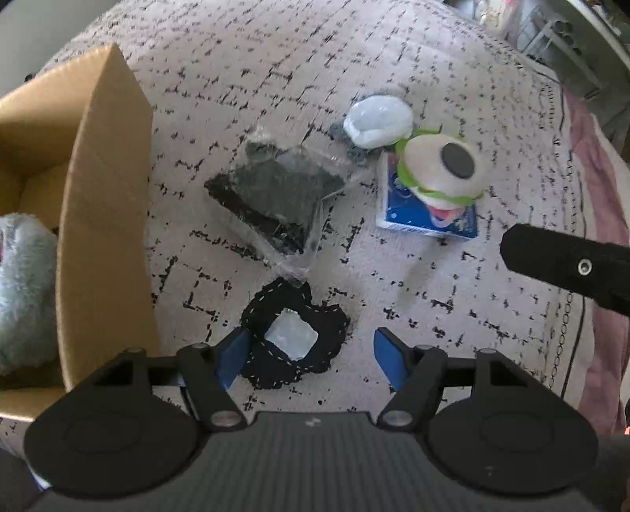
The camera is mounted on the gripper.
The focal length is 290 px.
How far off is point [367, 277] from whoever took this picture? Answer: 184 mm or so.
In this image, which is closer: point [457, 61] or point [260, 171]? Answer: The nearer one is point [260, 171].
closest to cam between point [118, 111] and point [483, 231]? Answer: point [118, 111]
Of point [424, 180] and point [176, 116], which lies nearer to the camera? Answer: Point [424, 180] is closer to the camera.
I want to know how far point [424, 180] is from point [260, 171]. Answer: About 96 mm apart.
